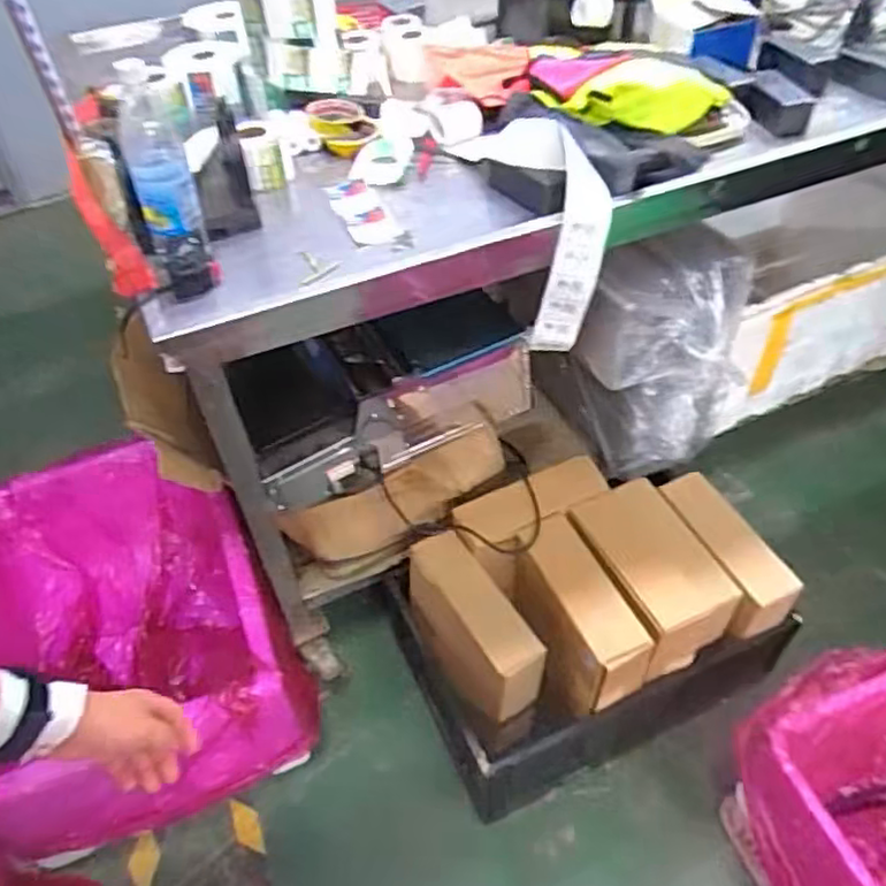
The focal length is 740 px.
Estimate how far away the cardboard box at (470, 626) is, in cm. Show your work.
Opposite edges: (410, 549), (529, 705)
Real size ≈ 31.6 cm
Size in pixels = sqrt((529 - 410)^2 + (705 - 549)^2) = 196 px
Distance from the camera = focal length * real size / size in pixels = 740 * 31.6 / 196 = 119.3 cm
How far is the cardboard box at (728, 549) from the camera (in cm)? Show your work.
Opposite edges: (696, 471), (773, 627)
Real size ≈ 29.2 cm
Size in pixels = sqrt((773 - 696)^2 + (627 - 471)^2) = 174 px
Distance from the camera = focal length * real size / size in pixels = 740 * 29.2 / 174 = 124.2 cm
